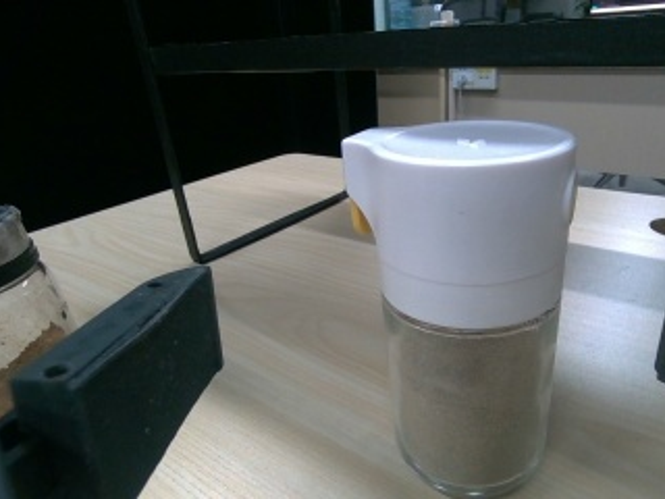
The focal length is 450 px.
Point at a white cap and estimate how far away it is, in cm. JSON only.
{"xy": [460, 186], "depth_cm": 11.4}
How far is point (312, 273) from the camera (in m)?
0.34
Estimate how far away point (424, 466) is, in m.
0.17
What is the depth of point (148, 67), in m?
0.29
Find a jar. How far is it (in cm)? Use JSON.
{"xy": [13, 321], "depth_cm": 16.3}
